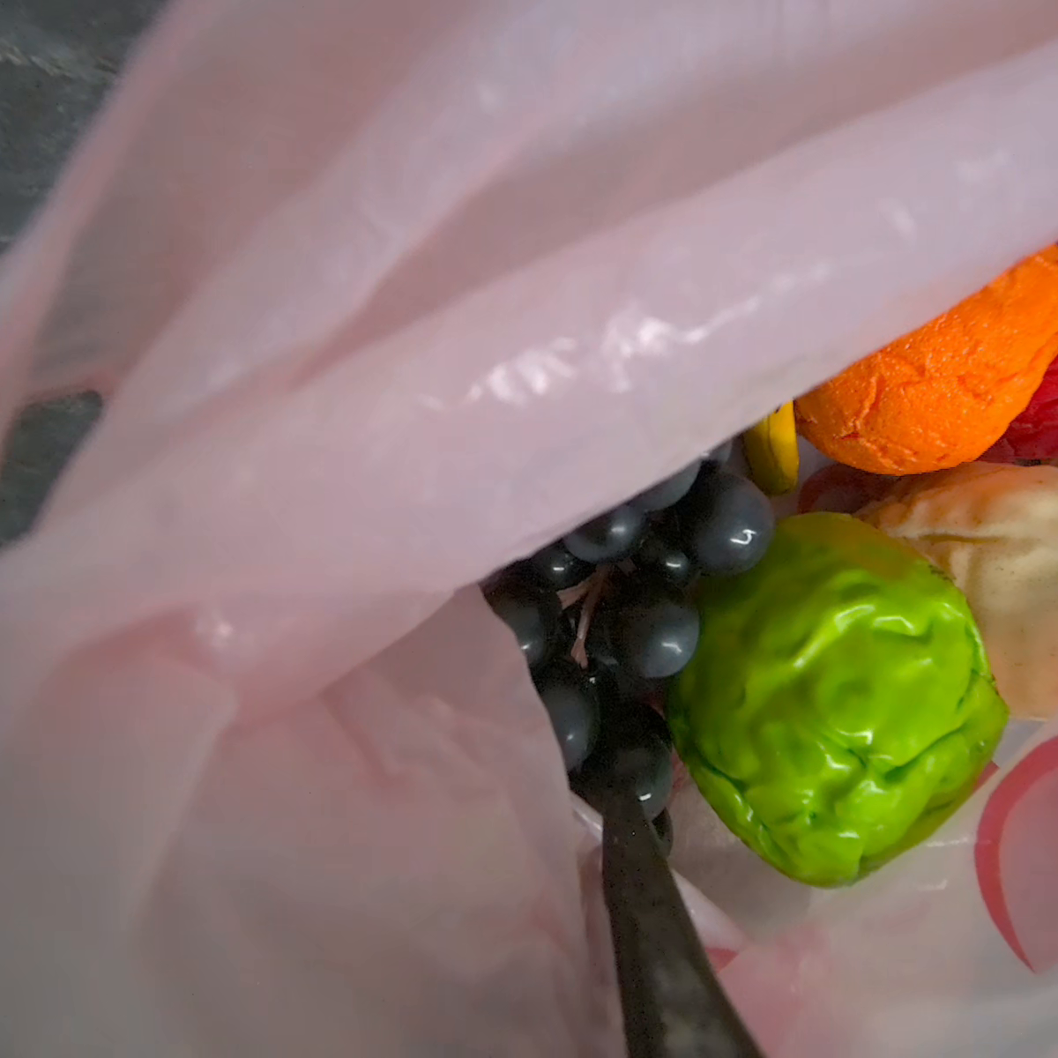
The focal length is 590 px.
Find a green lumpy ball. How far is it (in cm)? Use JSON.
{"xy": [834, 703], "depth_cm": 10.8}
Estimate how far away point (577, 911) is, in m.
0.08
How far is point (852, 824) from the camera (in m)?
0.11
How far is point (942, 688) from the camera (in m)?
0.11
